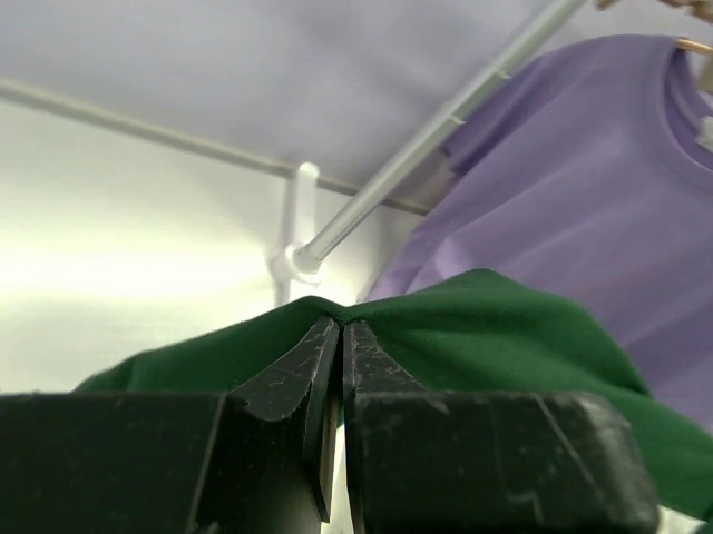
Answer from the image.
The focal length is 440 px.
Question: which one is more distant the spot at (439, 52) or the spot at (311, 508)
Format: JSON
Answer: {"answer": "spot at (439, 52)"}

Question: How far is the spot at (311, 508) to the spot at (439, 52) in centimetres? Format: JSON
Answer: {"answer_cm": 58}

Question: Say the depth of the spot at (448, 199). Report lengths in centimetres. Format: JSON
Answer: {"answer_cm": 60}

Question: Is it the spot at (119, 99) or the spot at (125, 273) that's closer to the camera? Format: JSON
Answer: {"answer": "spot at (125, 273)"}

